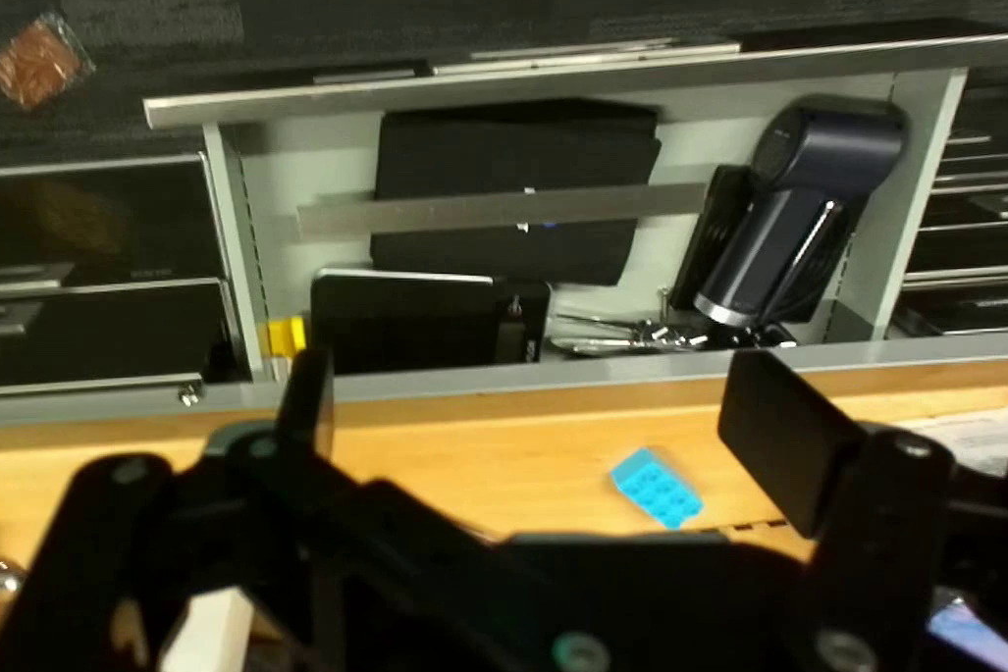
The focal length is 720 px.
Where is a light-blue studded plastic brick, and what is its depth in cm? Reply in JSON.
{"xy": [644, 480], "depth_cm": 55.3}
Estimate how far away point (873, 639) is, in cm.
6.9
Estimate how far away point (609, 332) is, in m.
0.660
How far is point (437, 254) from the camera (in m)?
0.599
